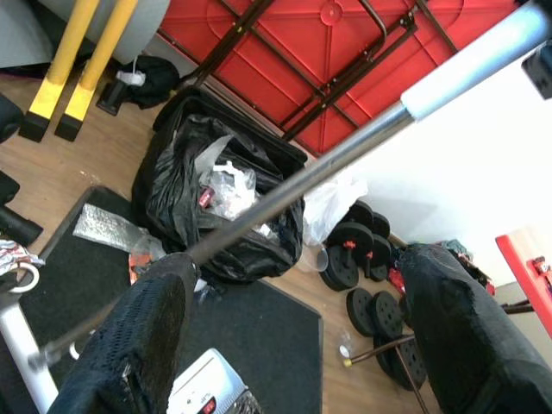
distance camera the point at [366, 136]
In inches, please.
11 inches.
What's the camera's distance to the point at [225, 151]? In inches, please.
43 inches.
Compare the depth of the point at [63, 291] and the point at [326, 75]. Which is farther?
The point at [326, 75].
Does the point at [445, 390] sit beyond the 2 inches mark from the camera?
Yes.
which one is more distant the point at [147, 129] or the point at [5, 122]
The point at [147, 129].
